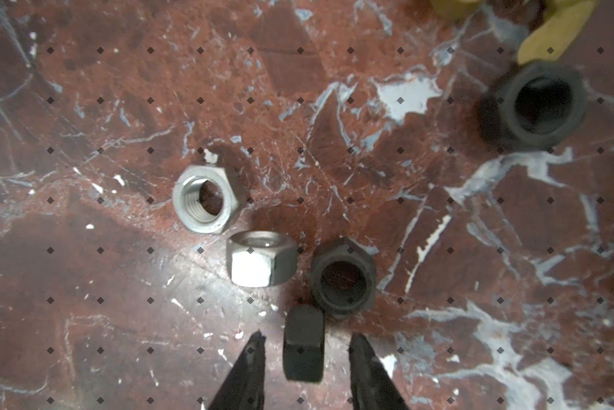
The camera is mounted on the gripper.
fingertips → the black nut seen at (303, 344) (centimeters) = 0.7
